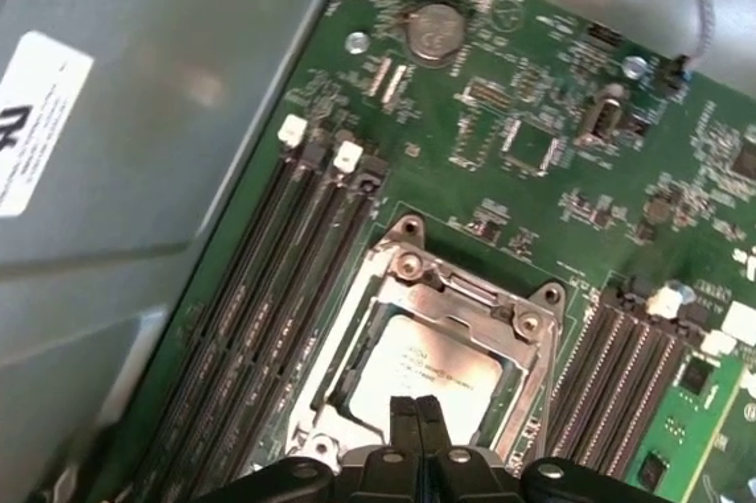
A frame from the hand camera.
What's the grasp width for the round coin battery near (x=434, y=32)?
About 20 millimeters.
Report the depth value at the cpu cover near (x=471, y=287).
It's about 181 millimeters away.
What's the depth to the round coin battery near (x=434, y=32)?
It's roughly 184 millimeters from the lens.
